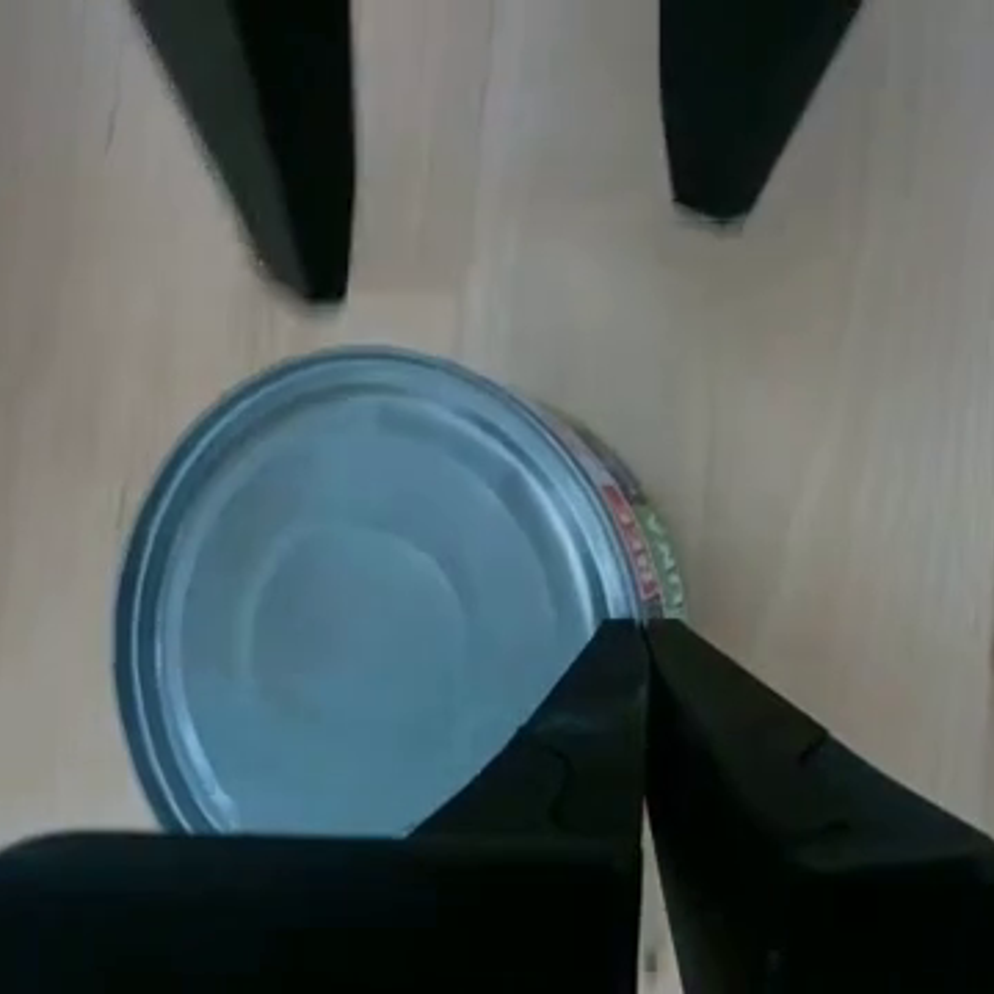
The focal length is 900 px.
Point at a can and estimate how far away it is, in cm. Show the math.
Location: (398, 534)
Edge pixels: (133, 760), (562, 417)
Size in the image = √((562 − 133)² + (760 − 417)²) = 549 px
True size ≈ 7.9 cm
Distance from the camera = focal length × true size / size in the image = 900 × 7.9 / 549 = 13.0 cm
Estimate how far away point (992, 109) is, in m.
0.149
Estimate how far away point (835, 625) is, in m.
0.146
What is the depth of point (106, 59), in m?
0.189
